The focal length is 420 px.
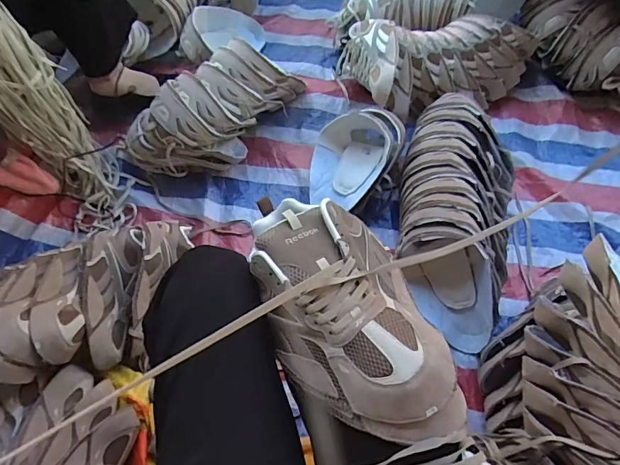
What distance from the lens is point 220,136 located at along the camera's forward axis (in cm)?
93.4

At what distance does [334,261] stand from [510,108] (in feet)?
3.337

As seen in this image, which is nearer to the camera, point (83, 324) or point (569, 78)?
point (83, 324)

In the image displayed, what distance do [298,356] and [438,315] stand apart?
516 millimetres

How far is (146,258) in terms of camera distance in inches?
29.56

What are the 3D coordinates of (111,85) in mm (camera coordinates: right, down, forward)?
(-480, -356, 1019)

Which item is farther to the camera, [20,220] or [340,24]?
[340,24]

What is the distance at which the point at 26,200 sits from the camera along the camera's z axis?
931 millimetres

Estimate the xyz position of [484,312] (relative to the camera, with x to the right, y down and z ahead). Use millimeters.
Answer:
(331, 151, 796)

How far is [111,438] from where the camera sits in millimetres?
674

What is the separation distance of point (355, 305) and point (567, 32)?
43.58 inches

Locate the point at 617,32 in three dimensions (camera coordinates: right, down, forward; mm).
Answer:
(743, -482, 1017)

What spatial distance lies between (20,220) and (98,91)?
1.154ft

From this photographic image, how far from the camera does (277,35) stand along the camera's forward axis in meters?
1.277

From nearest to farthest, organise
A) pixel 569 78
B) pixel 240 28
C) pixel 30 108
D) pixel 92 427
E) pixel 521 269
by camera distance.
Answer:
pixel 92 427 → pixel 30 108 → pixel 521 269 → pixel 569 78 → pixel 240 28

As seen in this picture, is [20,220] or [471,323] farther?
[20,220]

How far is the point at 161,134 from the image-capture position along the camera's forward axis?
899 mm

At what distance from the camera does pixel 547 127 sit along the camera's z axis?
1.145m

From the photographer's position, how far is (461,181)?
0.819 meters

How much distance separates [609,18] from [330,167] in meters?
0.773

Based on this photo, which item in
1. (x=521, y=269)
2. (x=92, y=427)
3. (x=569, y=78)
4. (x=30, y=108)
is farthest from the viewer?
(x=569, y=78)

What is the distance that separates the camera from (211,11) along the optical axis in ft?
3.918

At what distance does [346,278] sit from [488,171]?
0.594 metres
